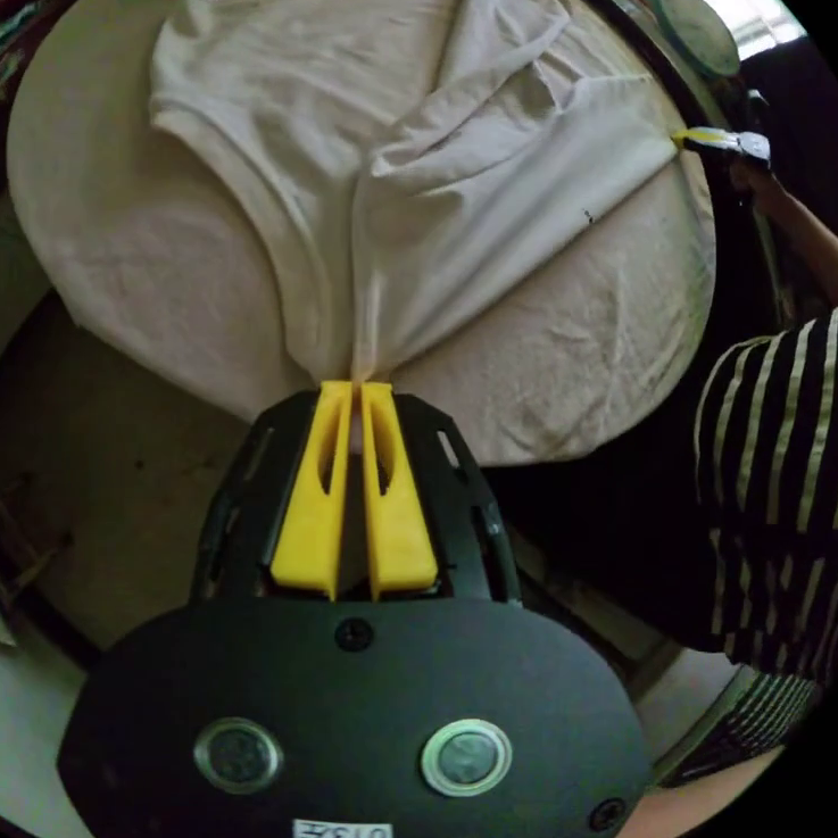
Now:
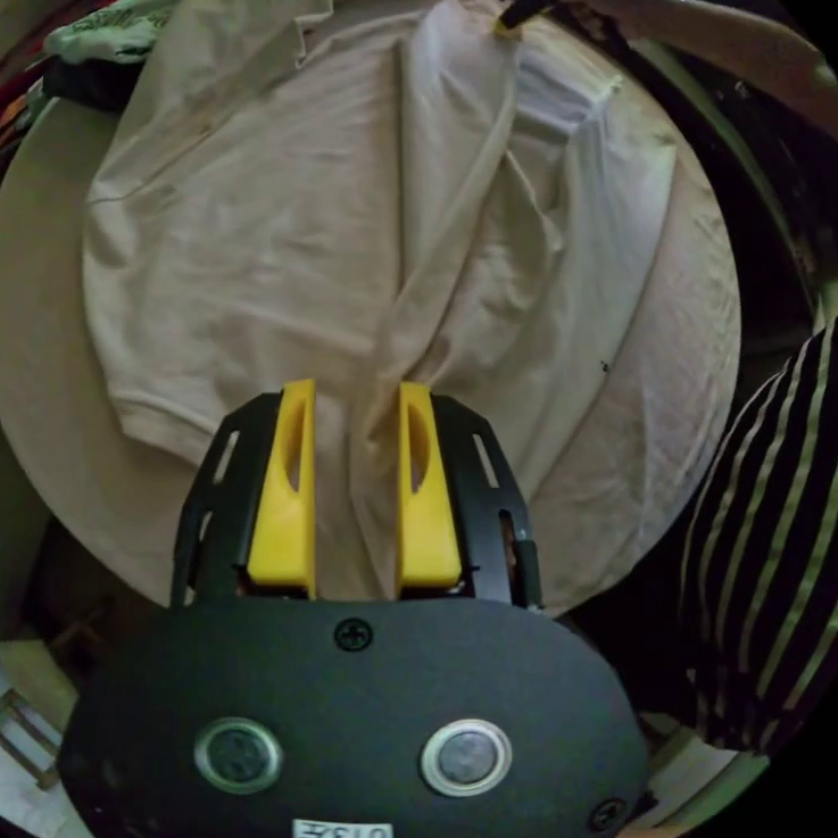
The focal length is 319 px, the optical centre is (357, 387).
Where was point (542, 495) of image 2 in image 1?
[520, 304]
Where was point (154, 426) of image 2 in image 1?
[185, 124]
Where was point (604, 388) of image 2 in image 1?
[585, 237]
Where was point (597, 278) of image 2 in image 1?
[589, 165]
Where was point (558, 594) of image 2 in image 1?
[524, 432]
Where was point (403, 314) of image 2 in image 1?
[426, 109]
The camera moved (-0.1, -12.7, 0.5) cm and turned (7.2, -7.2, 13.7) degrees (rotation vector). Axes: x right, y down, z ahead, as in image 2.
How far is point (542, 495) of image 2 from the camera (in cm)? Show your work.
In image 1: (520, 304)
Lens distortion: too large to triangulate
Estimated depth ≈ 17.5 cm
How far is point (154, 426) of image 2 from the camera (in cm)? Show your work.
In image 1: (185, 124)
Lens distortion: too large to triangulate
Estimated depth ≈ 15.2 cm
